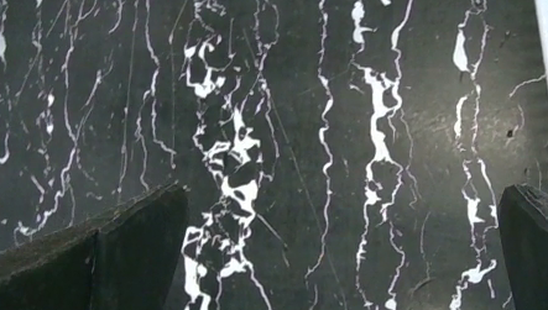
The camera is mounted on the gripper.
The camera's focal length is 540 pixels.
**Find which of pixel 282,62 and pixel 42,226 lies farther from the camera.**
Pixel 42,226 is further away.

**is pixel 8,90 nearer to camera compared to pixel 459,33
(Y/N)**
N

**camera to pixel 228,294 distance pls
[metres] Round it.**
0.38 m or so.

